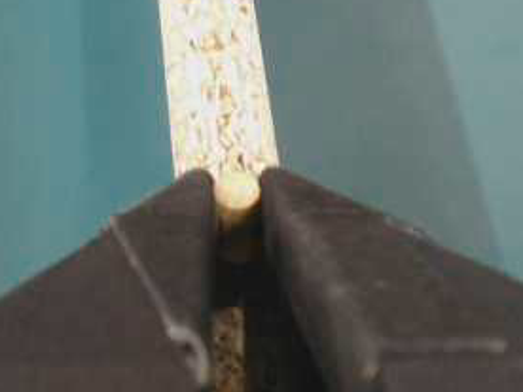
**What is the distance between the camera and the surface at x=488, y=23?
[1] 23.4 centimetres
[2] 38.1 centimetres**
1

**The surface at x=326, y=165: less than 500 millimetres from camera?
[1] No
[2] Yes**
2

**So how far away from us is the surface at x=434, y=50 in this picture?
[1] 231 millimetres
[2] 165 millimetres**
1

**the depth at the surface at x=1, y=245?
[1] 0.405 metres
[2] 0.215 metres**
2

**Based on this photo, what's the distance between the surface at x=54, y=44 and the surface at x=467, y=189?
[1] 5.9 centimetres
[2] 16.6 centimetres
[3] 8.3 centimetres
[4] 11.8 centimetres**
3

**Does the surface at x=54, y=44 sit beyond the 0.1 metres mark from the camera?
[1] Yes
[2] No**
1

